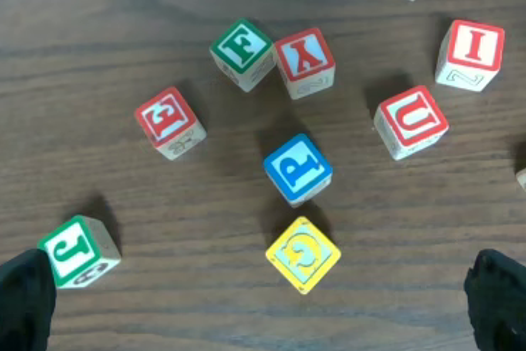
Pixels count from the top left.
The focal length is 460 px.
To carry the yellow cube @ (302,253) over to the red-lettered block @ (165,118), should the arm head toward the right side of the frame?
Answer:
No
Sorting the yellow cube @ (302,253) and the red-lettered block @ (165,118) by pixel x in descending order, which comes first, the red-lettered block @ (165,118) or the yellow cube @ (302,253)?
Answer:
The yellow cube
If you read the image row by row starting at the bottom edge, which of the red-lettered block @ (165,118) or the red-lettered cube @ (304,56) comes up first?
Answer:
The red-lettered block
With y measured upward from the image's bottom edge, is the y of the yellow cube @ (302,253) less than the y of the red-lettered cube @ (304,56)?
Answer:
Yes
